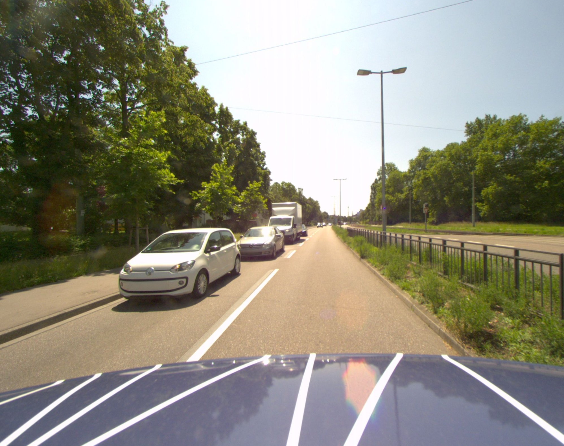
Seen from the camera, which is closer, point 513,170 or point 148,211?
point 148,211

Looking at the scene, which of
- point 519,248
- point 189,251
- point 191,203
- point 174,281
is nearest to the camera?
point 174,281

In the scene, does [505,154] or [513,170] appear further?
[505,154]

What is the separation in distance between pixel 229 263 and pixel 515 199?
63.2 meters

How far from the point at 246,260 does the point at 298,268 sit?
361 cm

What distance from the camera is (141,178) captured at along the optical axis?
35.8ft

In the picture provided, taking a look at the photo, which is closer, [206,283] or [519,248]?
[206,283]

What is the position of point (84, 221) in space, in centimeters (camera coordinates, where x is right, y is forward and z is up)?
(-1128, 1652, 10)

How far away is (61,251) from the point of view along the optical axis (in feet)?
41.8

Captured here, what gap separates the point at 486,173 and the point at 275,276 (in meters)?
61.5

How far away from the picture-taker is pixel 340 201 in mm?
42020

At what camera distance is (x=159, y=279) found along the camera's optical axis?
5300 millimetres

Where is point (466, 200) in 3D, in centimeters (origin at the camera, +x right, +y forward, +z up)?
(4229, 5390, 518)

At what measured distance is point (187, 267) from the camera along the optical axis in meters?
5.50

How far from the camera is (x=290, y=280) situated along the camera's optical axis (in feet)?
25.0

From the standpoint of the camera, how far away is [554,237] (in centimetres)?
1870

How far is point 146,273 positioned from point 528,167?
70.8m

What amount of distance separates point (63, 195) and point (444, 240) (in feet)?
78.6

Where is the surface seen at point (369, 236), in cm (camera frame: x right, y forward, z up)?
(485, 1367, -74)

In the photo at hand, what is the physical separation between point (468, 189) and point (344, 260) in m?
59.0

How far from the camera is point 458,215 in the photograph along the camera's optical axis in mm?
56176

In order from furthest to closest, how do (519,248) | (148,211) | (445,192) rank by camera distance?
(445,192) > (519,248) > (148,211)

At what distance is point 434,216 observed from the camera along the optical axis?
67767 millimetres
